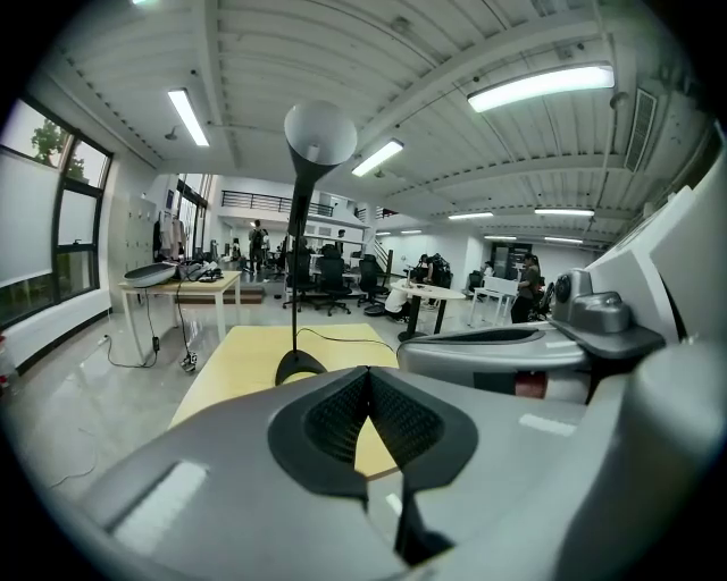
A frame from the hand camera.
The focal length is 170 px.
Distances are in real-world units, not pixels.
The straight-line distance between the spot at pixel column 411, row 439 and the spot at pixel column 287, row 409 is 5.9 centimetres.
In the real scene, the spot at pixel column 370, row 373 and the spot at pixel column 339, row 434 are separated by 3.9 centimetres, point to point.
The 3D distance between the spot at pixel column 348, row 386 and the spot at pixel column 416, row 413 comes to 3.9 centimetres.
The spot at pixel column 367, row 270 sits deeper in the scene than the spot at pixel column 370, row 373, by 287.0 centimetres.
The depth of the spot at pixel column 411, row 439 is 6.4 centimetres.
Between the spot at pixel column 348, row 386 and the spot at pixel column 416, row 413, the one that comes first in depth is the spot at pixel column 416, row 413.
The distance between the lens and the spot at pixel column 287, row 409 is 5.9 centimetres.
